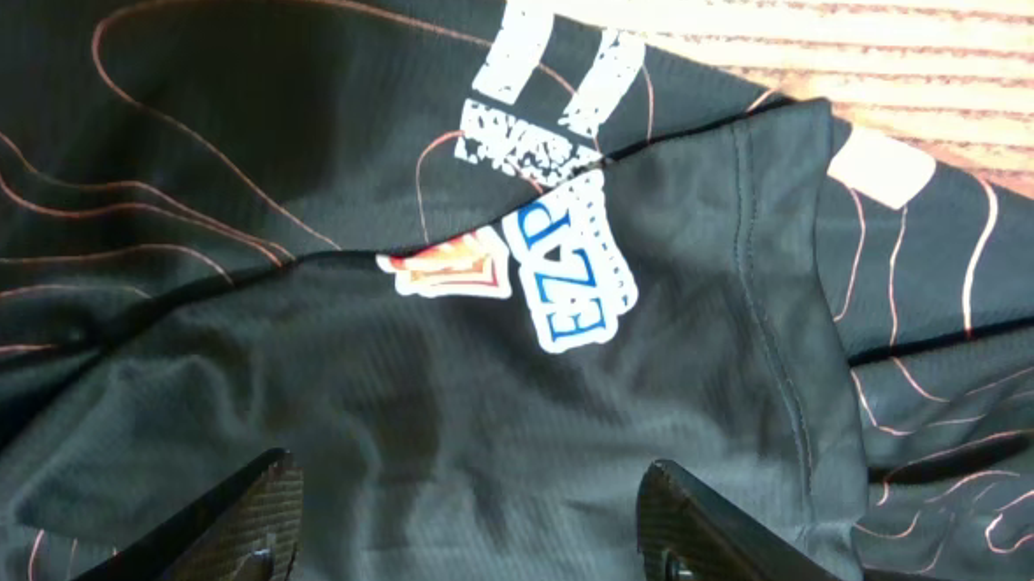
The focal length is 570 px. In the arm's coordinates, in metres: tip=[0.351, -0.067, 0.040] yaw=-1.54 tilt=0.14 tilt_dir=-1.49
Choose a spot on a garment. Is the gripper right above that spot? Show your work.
Garment: at (213, 130)
Where the gripper would land: (441, 325)
Error right in the image ~ -0.045 m
Error up in the image ~ 0.048 m
Image right, in the arm's axes = (cos(yaw), sin(yaw)) = (cos(-1.54), sin(-1.54)) = (0.031, -1.000)
Image up, in the arm's axes = (-sin(yaw), cos(yaw)) = (1.000, 0.031)
Move = error right * image right + error up * image up = -0.045 * (0.031, -1.000) + 0.048 * (1.000, 0.031) = (0.047, 0.046) m
New position = tip + move = (0.351, -0.067) + (0.047, 0.046) = (0.398, -0.021) m
Length of the move = sqrt(0.047**2 + 0.046**2) = 0.066 m
Lined up (within 0.02 m)? 0.066 >= 0.02, so no
